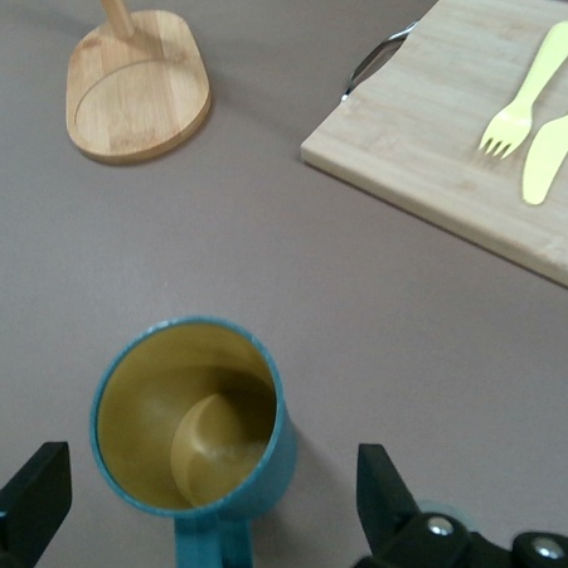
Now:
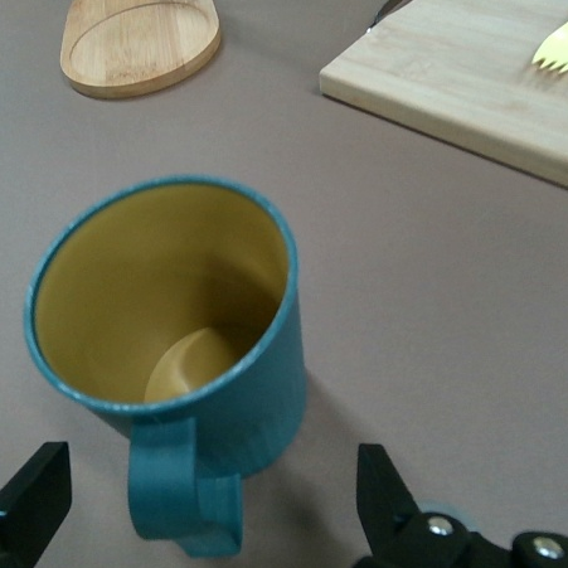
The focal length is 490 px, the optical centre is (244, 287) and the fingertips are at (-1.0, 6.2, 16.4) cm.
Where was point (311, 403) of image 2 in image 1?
[301, 456]
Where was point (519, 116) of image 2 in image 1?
[469, 196]
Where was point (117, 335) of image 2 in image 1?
[147, 422]
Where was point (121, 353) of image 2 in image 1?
[151, 433]
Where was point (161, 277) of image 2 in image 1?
[178, 373]
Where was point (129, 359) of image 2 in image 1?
[156, 434]
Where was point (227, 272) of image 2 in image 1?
[229, 365]
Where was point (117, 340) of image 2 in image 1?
[147, 425]
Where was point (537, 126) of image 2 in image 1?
[483, 206]
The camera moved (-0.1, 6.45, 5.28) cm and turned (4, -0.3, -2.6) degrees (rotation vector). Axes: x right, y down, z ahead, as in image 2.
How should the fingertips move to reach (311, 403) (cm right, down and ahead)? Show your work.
Same point in image 1: (301, 456)
Lens distortion: small
With the camera's turn undone = (301, 456) rotated by (-4, 0.3, 2.6) degrees = (296, 498)
Disparity in y = 498 - 403 = 95 px
Pixels from centre = 498 - 287 = 211 px
Depth = (focal length × move down - pixels from centre × move ahead) / disparity = (490 × 6.45 - 211 × 5.28) / 95 = (3160.5 - 1114.08) / 95 = 2046.42 / 95 = 21.5 cm
Right of the camera = (x - centre x) × depth / focal length = (311 - 244) × 21.5 / 490 = 2.9 cm
Down from the camera = (y - centre y) × depth / focal length = (403 - 287) × 21.5 / 490 = 5.1 cm
Offset = (right, down, depth) - fingertips = (2.9, 5.1, 21.5) - (-1.0, 6.2, 16.4) = (3.9, -1.1, 5.1) cm
If I closed now, would that point be between the fingertips? no
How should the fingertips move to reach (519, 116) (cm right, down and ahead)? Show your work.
Same point in image 1: (469, 196)
Lens distortion: small
With the camera's turn undone = (469, 196) rotated by (-4, 0.3, 2.6) degrees = (473, 241)
Disparity in y = 241 - 116 = 125 px
Pixels from centre = 241 - 287 = -46 px
Depth = (focal length × move down - pixels from centre × move ahead) / disparity = (490 × 6.45 - (-46) × 5.28) / 125 = (3160.5 - (-242.88)) / 125 = 3403.38 / 125 = 27.2 cm
Right of the camera ≈ 15.4 cm
Down from the camera ≈ -9.6 cm
Offset = (right, down, depth) - fingertips = (15.4, -9.6, 27.2) - (-1.0, 6.2, 16.4) = (16.4, -15.8, 10.8) cm
If I closed now, would that point be between the fingertips? no
